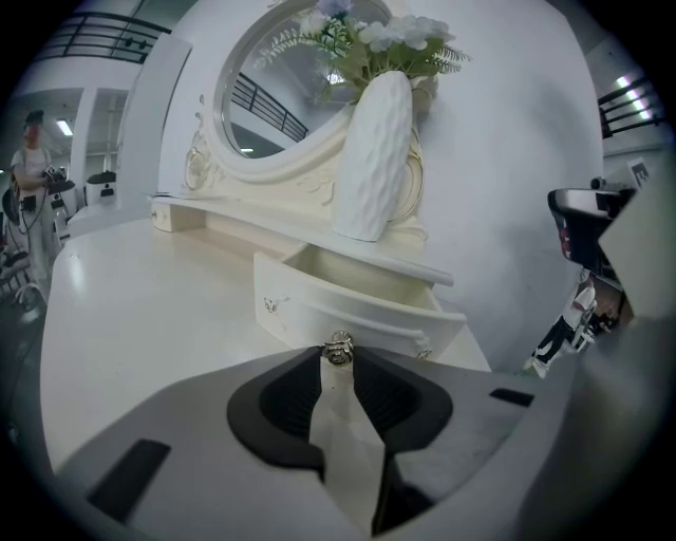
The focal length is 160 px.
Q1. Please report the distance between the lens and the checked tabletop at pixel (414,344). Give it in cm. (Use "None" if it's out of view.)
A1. None

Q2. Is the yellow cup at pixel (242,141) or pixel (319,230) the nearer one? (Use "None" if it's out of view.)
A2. None

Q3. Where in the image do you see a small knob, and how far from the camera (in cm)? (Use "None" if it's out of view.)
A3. (338,349), 10.5 centimetres

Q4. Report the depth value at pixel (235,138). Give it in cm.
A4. 31.0 centimetres

